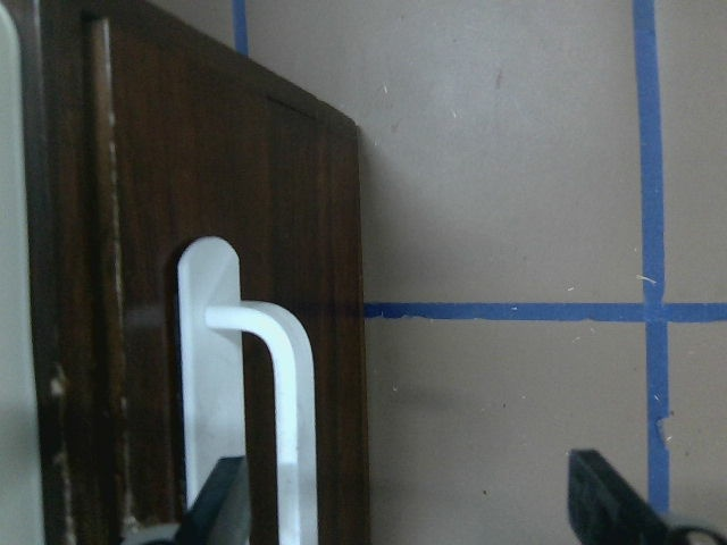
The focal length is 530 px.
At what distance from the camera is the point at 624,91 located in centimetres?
26.2

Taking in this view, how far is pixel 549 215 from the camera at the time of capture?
27.7cm

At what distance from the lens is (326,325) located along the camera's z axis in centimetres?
26.2

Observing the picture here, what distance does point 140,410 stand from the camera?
0.141 meters

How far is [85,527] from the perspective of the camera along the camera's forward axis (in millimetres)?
129

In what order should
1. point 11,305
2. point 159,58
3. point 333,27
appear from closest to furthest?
point 11,305 < point 159,58 < point 333,27

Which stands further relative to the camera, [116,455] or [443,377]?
[443,377]

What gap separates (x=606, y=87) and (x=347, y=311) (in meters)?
0.176

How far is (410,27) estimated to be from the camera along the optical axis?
0.299m

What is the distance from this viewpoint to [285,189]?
221mm

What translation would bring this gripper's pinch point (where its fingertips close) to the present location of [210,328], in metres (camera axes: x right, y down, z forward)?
(-0.059, -0.041, 0.000)

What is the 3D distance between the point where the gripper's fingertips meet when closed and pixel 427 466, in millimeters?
159

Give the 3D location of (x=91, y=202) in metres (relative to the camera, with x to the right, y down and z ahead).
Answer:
(-0.068, -0.018, 0.131)

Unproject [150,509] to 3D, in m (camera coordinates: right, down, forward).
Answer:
(-0.059, 0.064, 0.144)

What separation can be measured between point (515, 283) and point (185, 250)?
0.186 meters

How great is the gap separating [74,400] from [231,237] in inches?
2.88

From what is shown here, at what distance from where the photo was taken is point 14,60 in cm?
12.1

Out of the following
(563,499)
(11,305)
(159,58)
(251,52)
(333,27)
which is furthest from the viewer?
(251,52)

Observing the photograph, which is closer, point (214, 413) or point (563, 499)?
point (214, 413)

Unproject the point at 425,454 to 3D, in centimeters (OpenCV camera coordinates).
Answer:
(3.5, 10.5, 30.8)

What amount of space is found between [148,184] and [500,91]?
0.674 feet

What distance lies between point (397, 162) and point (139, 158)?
186mm

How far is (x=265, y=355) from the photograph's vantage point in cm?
19.6

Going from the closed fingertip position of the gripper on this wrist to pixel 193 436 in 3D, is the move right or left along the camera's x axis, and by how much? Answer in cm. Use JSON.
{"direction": "left", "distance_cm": 6.3}

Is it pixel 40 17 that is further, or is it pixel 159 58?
pixel 159 58

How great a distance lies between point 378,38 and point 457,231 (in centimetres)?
12.2

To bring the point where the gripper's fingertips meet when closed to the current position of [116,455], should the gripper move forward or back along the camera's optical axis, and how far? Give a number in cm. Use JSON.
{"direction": "back", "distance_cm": 2.4}
